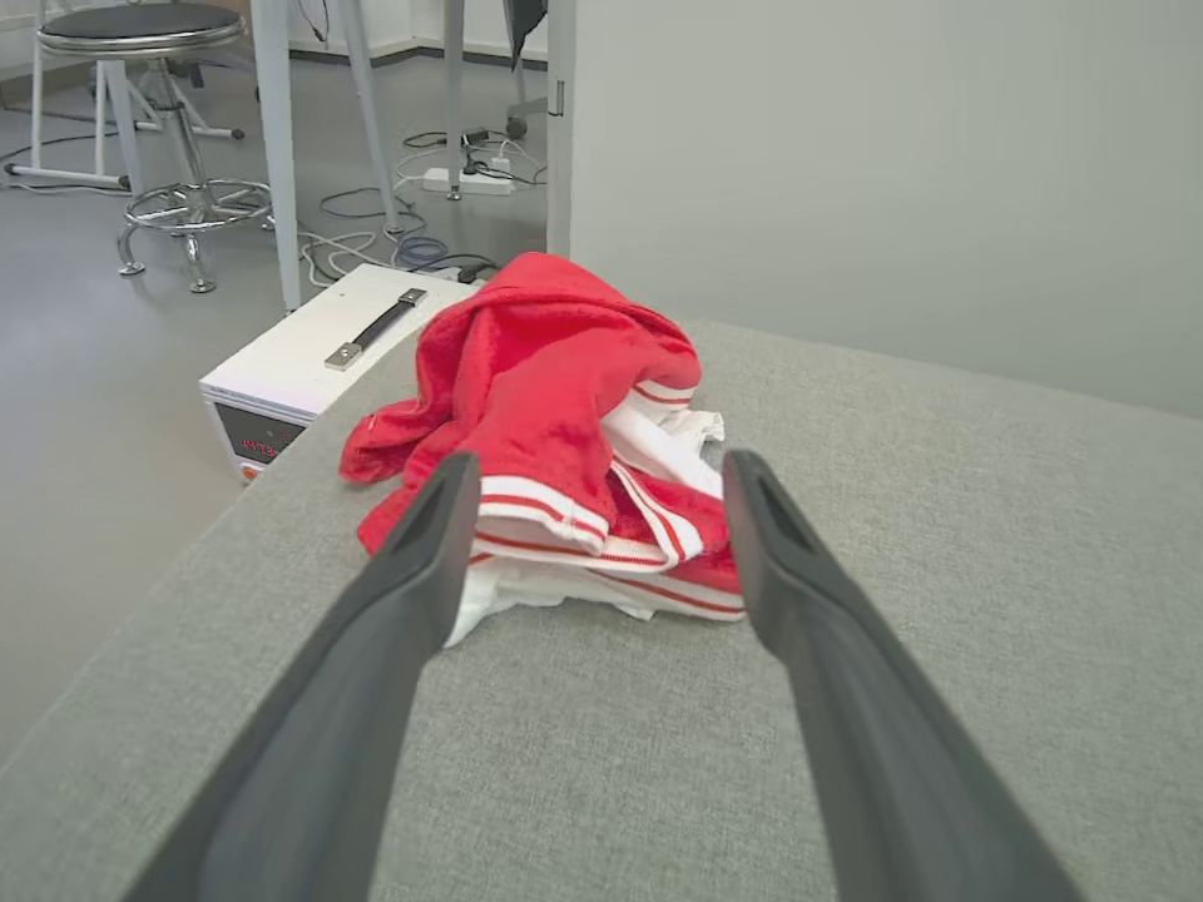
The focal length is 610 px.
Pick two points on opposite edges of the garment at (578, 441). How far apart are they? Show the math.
Physical span ≈ 20.1 cm
Endpoints: (341, 462), (722, 429)
Span in the image = √((722 - 341)² + (462 - 429)²) = 382 px
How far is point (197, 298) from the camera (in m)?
1.198
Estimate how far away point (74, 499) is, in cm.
81.7
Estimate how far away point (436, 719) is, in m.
0.228
